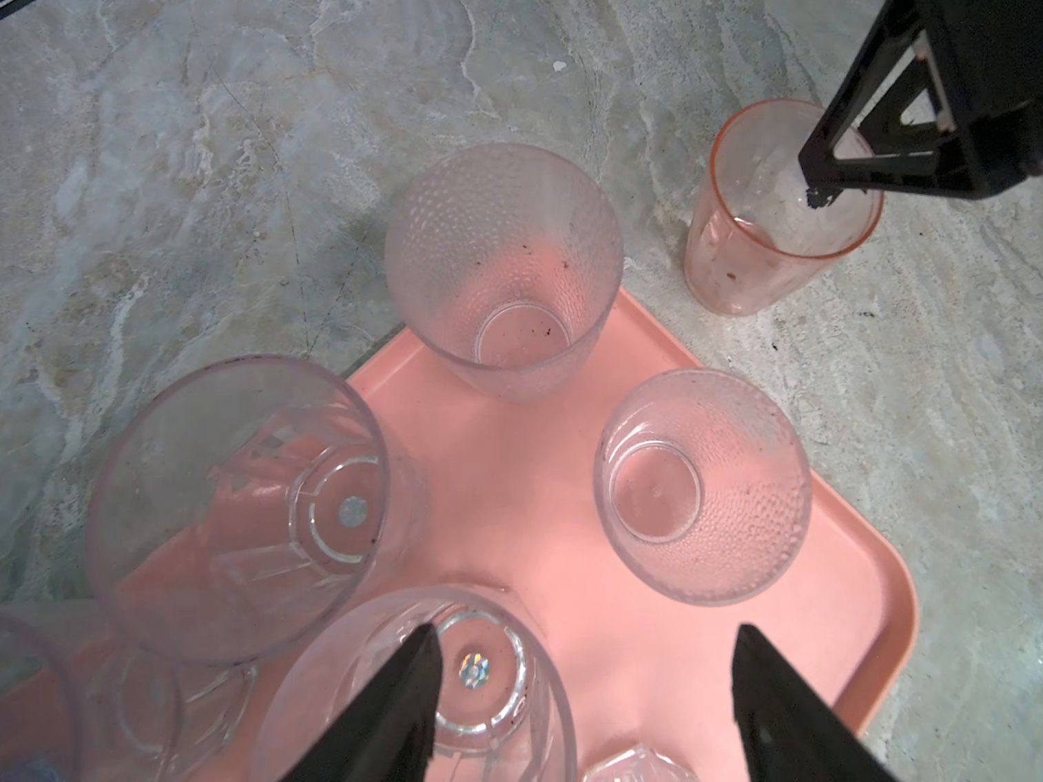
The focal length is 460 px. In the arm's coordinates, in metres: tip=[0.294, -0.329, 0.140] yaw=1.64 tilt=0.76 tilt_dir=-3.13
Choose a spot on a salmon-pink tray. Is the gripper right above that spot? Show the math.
Salmon-pink tray: at (643, 651)
Going straight down, the gripper lands at: (573, 575)
Gap right in the picture ~ 0.032 m
Gap up in the picture ~ -0.031 m
Picture right, in the arm's axes = (cos(yaw), sin(yaw)) = (cos(1.64), sin(1.64)) = (-0.069, 0.998)
Picture up, in the arm's axes = (-sin(yaw), cos(yaw)) = (-0.998, -0.069)
Move = gap right * picture right + gap up * picture up = 0.032 * (-0.069, 0.998) + (-0.031) * (-0.998, -0.069) = (0.029, 0.034) m
Goal = tip + move = (0.294, -0.329) + (0.029, 0.034) = (0.323, -0.295) m
Distance to move = sqrt(0.029**2 + 0.034**2) = 0.045 m
Lined up (within 0.02 m)? 0.045 >= 0.02, so no
